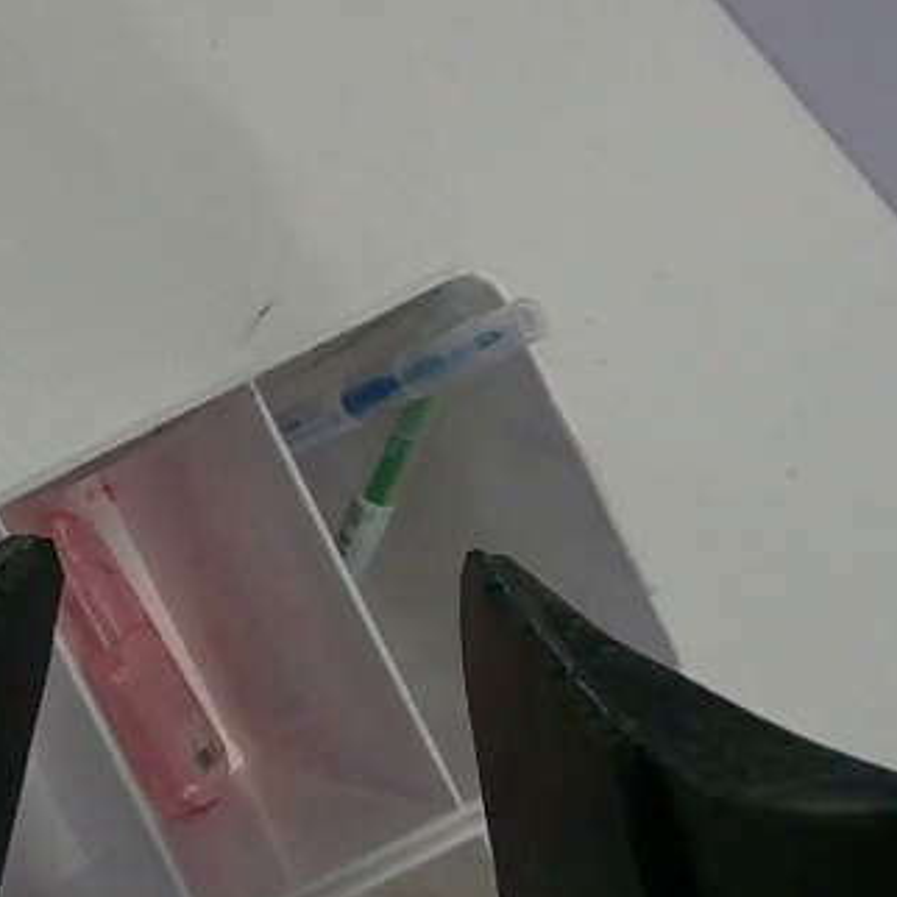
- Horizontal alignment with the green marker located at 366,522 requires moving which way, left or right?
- Right
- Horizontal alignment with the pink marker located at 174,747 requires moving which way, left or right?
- Left
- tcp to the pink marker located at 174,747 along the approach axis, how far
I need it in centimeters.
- 4.3 cm
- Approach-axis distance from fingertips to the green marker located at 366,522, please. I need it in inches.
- 2.4 in
